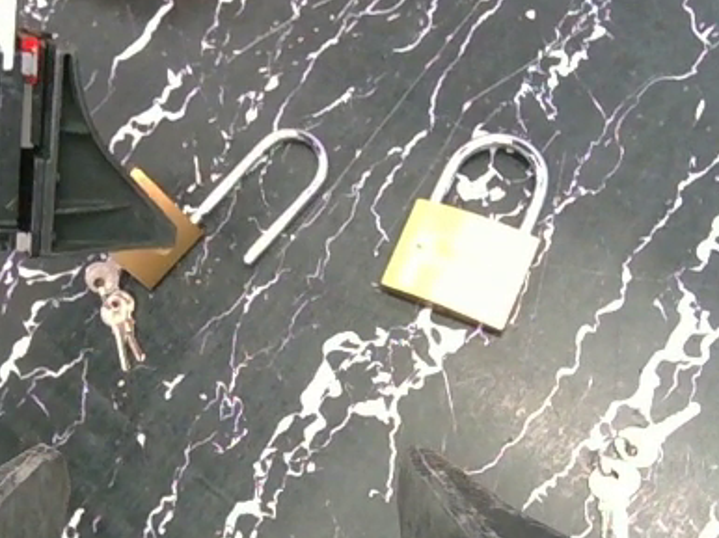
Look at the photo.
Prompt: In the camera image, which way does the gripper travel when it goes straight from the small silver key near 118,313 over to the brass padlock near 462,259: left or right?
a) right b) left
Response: a) right

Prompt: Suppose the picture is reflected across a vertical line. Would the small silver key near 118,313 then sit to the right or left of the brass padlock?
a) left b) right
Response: b) right

